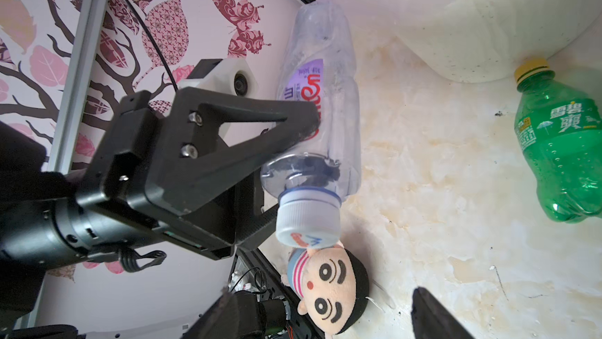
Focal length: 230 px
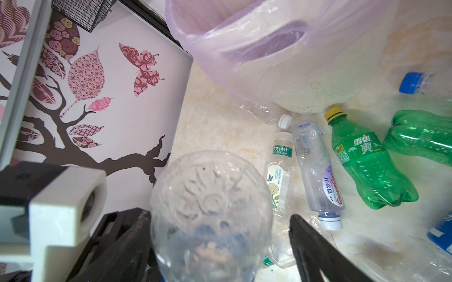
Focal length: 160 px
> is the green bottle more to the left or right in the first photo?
right
